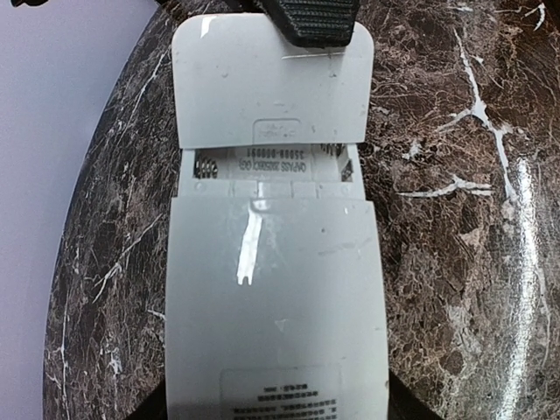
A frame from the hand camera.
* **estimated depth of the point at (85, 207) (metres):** 0.420
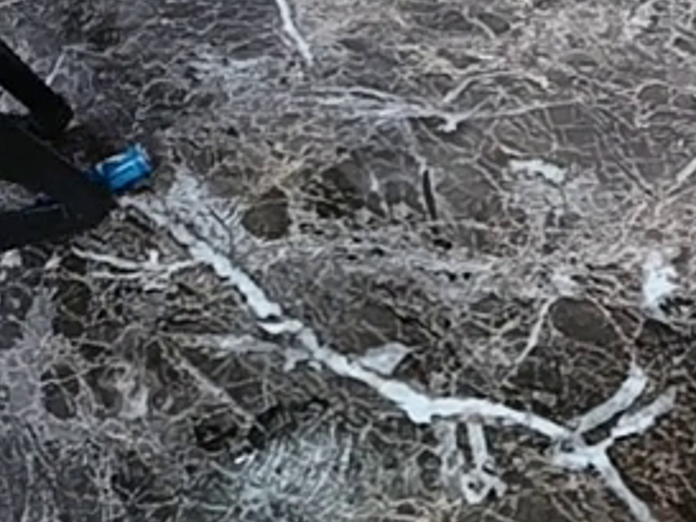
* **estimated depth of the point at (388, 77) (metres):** 0.269
